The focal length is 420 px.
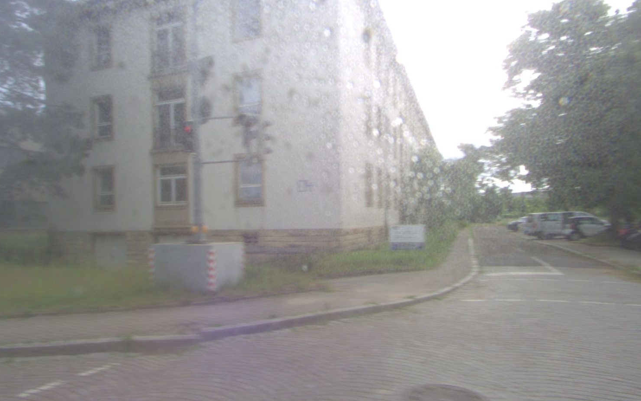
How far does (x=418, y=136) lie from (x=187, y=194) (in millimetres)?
29226

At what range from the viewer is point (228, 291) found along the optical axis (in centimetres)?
819

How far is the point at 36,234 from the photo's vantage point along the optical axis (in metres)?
28.6

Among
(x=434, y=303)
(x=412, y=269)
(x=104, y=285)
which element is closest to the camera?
(x=104, y=285)

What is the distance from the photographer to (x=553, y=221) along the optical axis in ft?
103

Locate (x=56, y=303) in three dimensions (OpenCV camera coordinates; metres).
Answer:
(-4.66, 1.73, 7.10)

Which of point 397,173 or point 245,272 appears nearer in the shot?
point 245,272

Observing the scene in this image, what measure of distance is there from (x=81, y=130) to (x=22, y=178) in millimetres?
7066

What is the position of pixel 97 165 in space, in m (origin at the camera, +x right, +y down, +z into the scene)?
(-11.61, -1.75, 21.48)

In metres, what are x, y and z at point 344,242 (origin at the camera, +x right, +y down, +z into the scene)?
(0.94, 1.65, 17.35)

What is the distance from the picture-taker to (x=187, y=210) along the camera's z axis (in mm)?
19599

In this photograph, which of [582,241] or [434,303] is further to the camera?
[582,241]

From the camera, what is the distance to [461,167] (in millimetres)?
34118

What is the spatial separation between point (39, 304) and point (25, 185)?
1123 centimetres

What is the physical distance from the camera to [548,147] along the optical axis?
22.7 metres

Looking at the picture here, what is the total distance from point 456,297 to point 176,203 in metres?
14.7

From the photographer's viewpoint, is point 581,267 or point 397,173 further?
point 397,173

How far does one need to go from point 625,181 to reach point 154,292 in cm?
2248

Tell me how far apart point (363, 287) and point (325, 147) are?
8.60 metres

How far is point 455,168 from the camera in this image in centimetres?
3397

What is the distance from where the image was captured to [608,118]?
65.0 feet

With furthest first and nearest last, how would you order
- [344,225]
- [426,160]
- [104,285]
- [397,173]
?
[426,160]
[397,173]
[344,225]
[104,285]

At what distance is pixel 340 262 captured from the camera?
14.4 m
